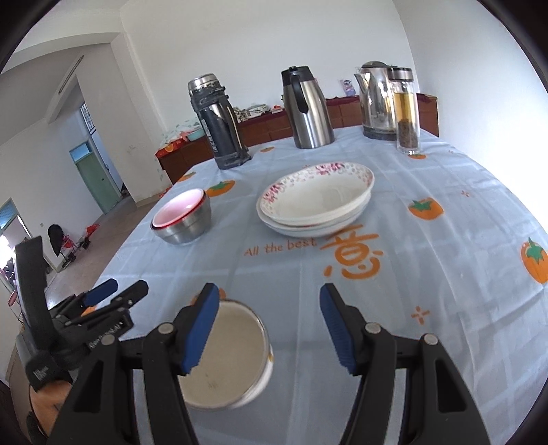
Tell me how far into the scene the loose white bowl at pixel (226, 356) sits, measured from the camera.
Answer:
The loose white bowl at pixel (226, 356) is at a depth of 184 mm.
Tell me how far into the scene the point at (286, 107) sits, measured from the camera.
Answer:
The point at (286, 107) is at a depth of 566 mm.
Tell me how far into the scene the point at (162, 272) sits, measured from the camera.
Answer:
The point at (162, 272) is at a depth of 333 mm.
Tell me how far into the scene the point at (195, 147) sits, measured from the camera.
Answer:
The point at (195, 147) is at a depth of 2381 mm.
Tell me how far into the scene the point at (148, 183) sits, measured from the camera.
Answer:
The point at (148, 183) is at a depth of 3325 mm.
Tell me how far into the scene the point at (131, 344) sits, measured from the camera.
Answer:
The point at (131, 344) is at a depth of 63 mm.
What's the 3D distance the loose white bowl at pixel (226, 356) to the point at (131, 344)?
Answer:
The direct distance between the loose white bowl at pixel (226, 356) and the point at (131, 344) works out to 146 mm.
